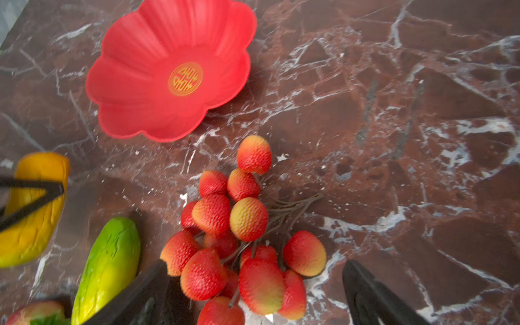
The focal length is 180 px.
- If the red scalloped fruit bowl at <170, 69> stays put, does the strawberry-like fruit at <255, 155> need a nudge closer to the camera or farther from the camera to meet it?
- farther
- Keeping the red scalloped fruit bowl at <170, 69> where it is, which way must the strawberry-like fruit at <255, 155> be moved to reach it, right or left?
- left
- Is the strawberry-like fruit at <255, 155> narrow enough to fit between fingers with a 0.02 meters opening?
- no
